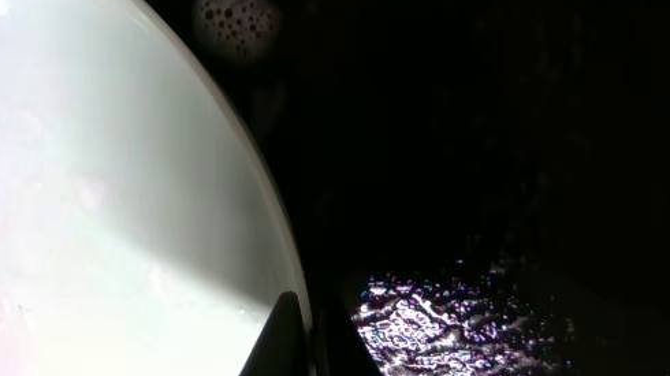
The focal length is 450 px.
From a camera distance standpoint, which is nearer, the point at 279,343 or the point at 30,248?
the point at 279,343

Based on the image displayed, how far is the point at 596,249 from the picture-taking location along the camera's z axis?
11.2 cm

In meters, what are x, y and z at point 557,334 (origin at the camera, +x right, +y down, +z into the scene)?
(0.055, 0.037, 0.118)

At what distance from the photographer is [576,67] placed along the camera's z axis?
10.3 centimetres

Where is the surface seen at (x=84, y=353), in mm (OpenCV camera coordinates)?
(-72, 47, 122)

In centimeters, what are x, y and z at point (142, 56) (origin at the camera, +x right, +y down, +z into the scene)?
(-4.8, -3.3, 10.5)

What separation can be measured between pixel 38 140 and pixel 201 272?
0.056m

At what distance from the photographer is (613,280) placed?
113 mm

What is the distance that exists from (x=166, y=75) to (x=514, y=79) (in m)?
0.084

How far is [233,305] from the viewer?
115 mm

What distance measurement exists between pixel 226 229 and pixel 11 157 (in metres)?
0.063

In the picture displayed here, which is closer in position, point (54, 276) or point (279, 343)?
point (279, 343)

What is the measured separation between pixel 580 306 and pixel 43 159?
14.3 cm

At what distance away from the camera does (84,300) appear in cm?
11.9

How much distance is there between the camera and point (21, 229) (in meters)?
0.117

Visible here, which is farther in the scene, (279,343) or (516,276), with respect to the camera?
(516,276)

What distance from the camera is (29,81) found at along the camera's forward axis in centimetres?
10.7

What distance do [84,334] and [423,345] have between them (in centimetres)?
9.5

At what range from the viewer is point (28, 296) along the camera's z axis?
4.77 inches

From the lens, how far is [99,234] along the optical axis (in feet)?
0.377
